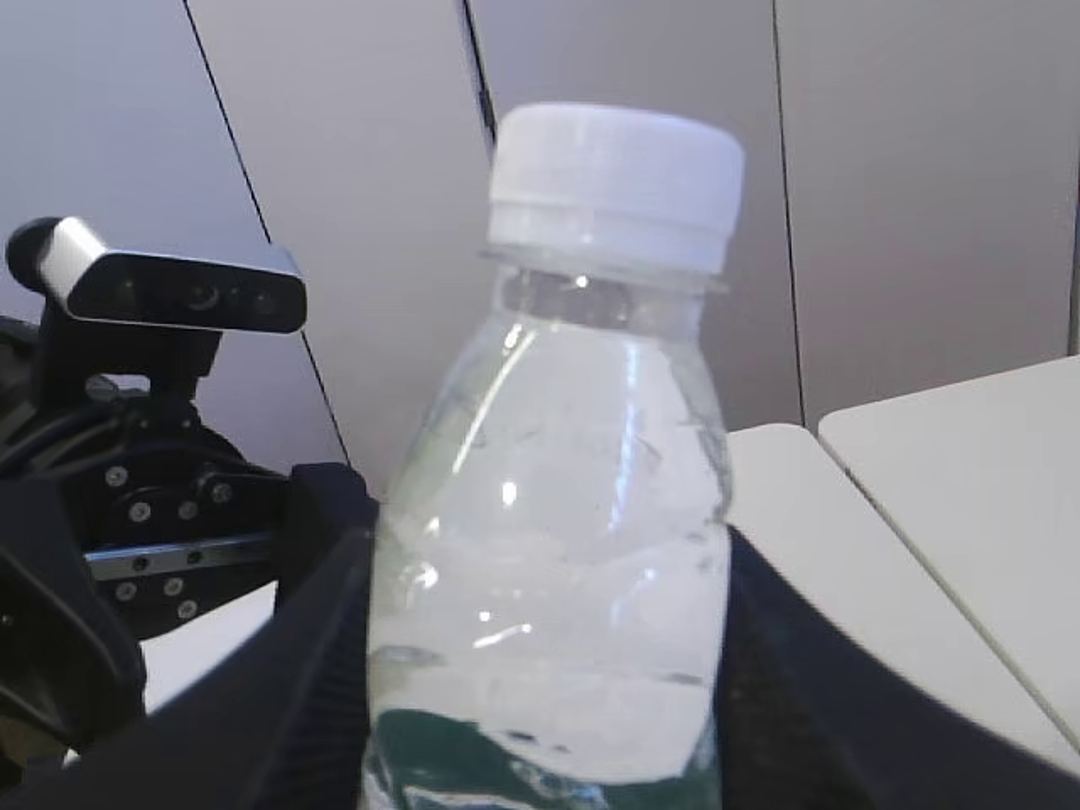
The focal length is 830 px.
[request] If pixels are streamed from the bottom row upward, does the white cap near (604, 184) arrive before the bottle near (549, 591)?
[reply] no
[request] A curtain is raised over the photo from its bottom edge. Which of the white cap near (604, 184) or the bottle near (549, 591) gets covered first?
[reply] the bottle
